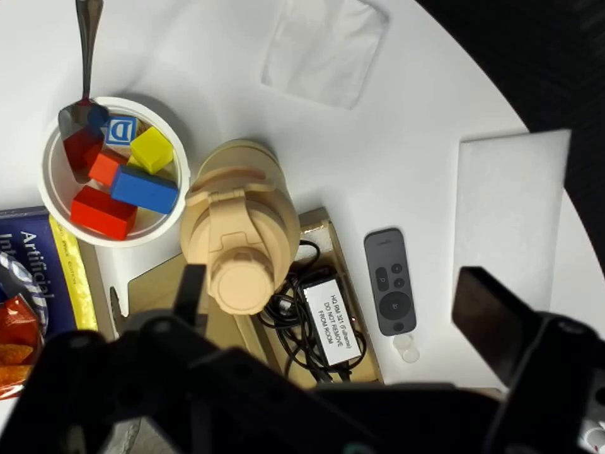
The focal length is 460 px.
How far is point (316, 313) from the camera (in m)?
0.521
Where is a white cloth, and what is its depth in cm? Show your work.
Position in the image: (324, 53)
Endpoints: (273, 30), (371, 63)
Size in the image = √((371 − 273)² + (63 − 30)²) = 103 px
Real size ≈ 10.5 cm
Distance = focal length × real size ÷ size in the image = 460 × 10.5 ÷ 103 = 46.9 cm
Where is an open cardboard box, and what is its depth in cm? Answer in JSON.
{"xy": [338, 251], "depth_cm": 53.3}
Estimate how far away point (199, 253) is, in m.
0.302
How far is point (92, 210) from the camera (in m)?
0.463
